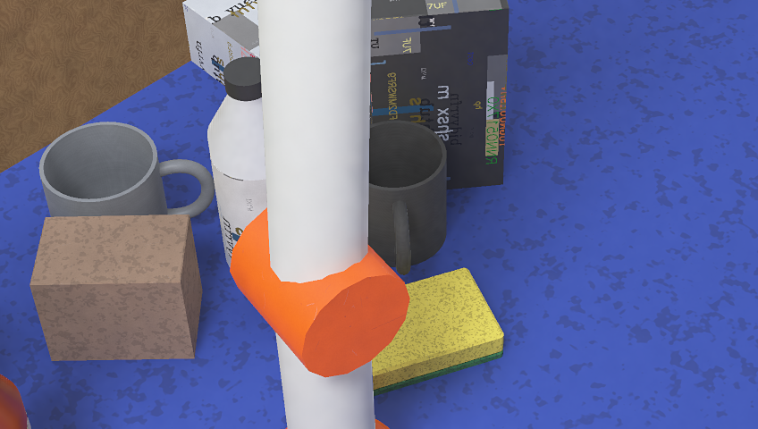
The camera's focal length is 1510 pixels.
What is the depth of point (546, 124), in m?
1.20
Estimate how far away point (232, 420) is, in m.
1.00
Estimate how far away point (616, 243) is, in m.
1.10
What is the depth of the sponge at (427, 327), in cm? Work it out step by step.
Real span ≈ 7.0 cm
Edge pixels: (414, 282), (442, 375)
Span in the image = √((442 − 414)² + (375 − 282)²) = 97 px
Depth = focal length × real span ÷ span in the image = 1510 × 7.0 ÷ 97 = 109.0 cm
